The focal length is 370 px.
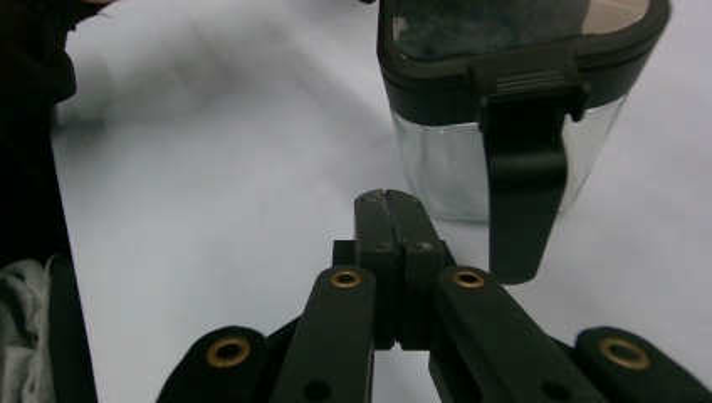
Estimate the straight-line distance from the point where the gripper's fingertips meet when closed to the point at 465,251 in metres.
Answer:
0.064

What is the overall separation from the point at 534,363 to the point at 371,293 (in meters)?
0.028

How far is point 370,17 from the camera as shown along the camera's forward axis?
10.66 inches

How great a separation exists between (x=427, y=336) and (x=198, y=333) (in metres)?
0.134

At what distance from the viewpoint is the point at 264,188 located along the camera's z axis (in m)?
0.208

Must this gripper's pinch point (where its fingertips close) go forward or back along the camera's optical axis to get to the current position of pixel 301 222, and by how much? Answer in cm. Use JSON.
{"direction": "forward", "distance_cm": 7.8}

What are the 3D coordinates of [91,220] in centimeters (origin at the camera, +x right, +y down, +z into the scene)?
(-16.8, 1.3, 23.1)

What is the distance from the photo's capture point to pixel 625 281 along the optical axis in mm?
139

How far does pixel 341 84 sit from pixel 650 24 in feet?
0.562

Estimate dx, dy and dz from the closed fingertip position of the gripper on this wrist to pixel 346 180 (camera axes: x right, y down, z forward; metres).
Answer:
(-0.013, -0.018, 0.085)

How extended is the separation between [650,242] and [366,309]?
14.2 centimetres

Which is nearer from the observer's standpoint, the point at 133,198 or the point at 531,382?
the point at 531,382

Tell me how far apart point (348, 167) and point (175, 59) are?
0.685ft

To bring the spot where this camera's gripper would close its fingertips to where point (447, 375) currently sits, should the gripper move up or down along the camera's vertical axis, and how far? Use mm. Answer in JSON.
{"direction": "down", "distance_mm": 25}

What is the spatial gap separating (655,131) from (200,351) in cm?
20.5

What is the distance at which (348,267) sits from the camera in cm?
7.4

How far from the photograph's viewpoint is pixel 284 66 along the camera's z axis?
0.868ft

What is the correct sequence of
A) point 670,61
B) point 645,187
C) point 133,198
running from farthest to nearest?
point 133,198 > point 670,61 > point 645,187

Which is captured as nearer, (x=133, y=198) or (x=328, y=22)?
(x=133, y=198)

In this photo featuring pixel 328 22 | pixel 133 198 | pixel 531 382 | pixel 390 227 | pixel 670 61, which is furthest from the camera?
pixel 328 22

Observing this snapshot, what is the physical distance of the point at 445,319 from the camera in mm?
65

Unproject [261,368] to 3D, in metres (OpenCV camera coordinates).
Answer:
(-0.013, 0.024, 0.052)

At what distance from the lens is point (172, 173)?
9.23 inches

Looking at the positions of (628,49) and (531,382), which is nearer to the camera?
(531,382)

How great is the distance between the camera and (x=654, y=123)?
17.0 cm

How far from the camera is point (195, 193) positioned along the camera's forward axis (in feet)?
0.721

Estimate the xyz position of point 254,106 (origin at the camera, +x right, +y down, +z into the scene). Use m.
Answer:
(-0.069, -0.065, 0.250)
